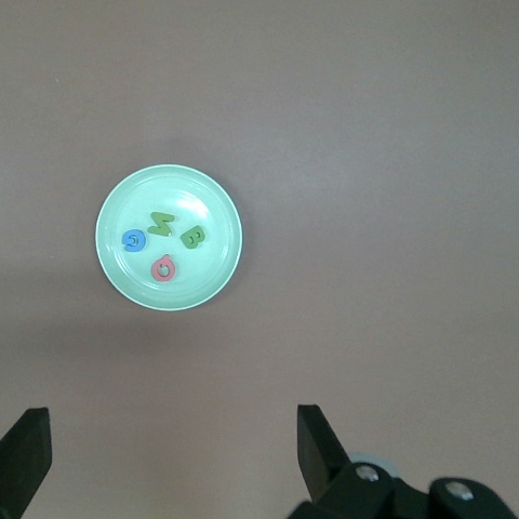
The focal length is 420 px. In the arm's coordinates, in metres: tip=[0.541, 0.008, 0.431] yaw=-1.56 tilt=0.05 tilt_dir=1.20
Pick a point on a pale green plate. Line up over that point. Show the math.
Pale green plate: pixel (210, 276)
Spot straight below the gripper: (203, 273)
Offset right in the image ≈ 0.009 m
Offset up in the image ≈ -0.003 m
Image right, in the arm's axes = (cos(yaw), sin(yaw)) = (cos(-1.56), sin(-1.56)) = (0.011, -1.000)
Image up, in the arm's axes = (-sin(yaw), cos(yaw)) = (1.000, 0.011)
Move = offset right · image right + offset up · image up = 0.009 · (0.011, -1.000) + (-0.003) · (1.000, 0.011) = (-0.003, -0.009) m
New position = tip + move = (0.541, 0.008) + (-0.003, -0.009) = (0.538, -0.001) m
Length of the move = √((-0.003)² + (-0.009)²) = 0.009 m
Already lined up (within 0.02 m)? 0.009 < 0.02, so yes
